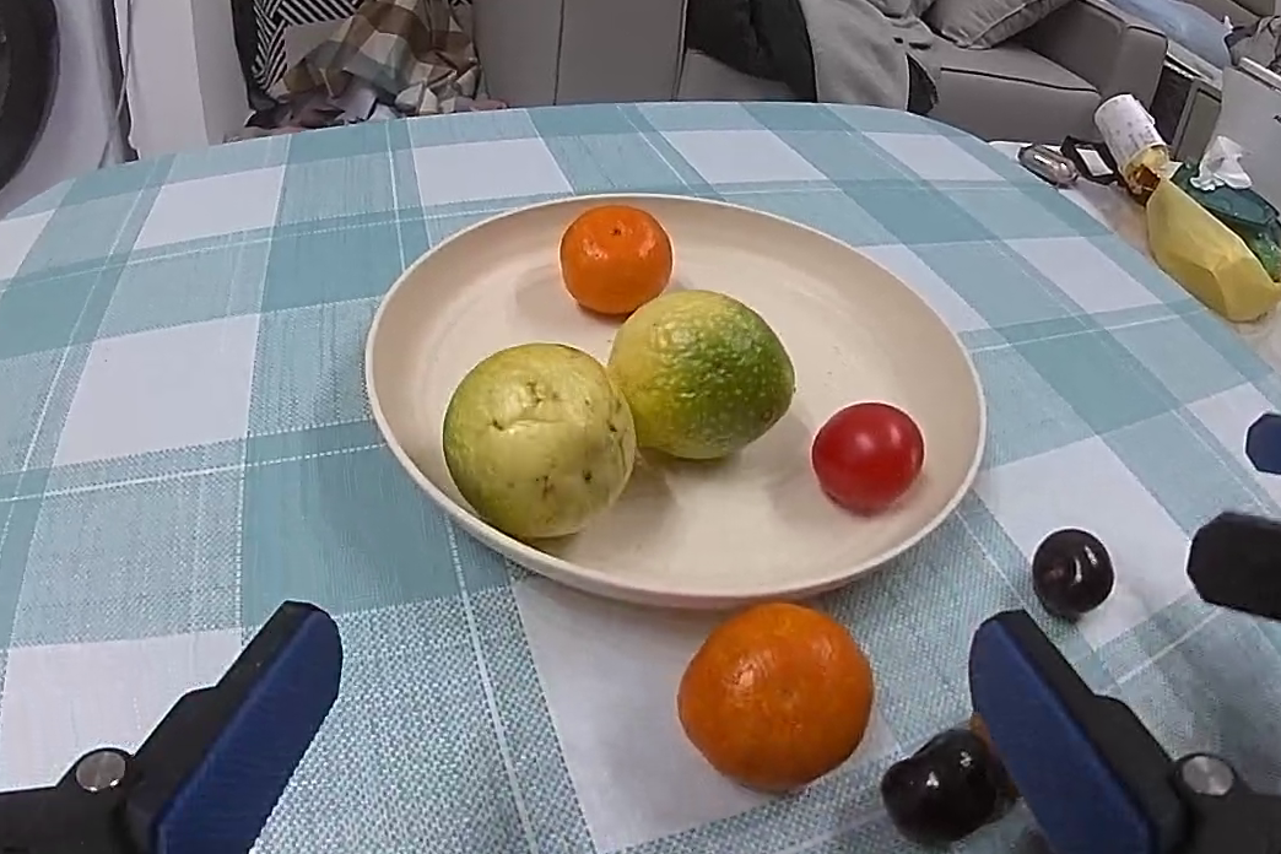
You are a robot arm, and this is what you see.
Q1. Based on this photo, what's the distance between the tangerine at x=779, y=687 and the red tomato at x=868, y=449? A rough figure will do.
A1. Roughly 85 millimetres.

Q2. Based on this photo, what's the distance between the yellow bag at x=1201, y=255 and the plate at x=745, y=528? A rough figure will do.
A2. Roughly 587 millimetres.

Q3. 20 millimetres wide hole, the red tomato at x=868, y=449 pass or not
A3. No.

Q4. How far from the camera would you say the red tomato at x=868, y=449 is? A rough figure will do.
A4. Roughly 204 millimetres.

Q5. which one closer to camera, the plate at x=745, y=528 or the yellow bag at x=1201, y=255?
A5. The plate.

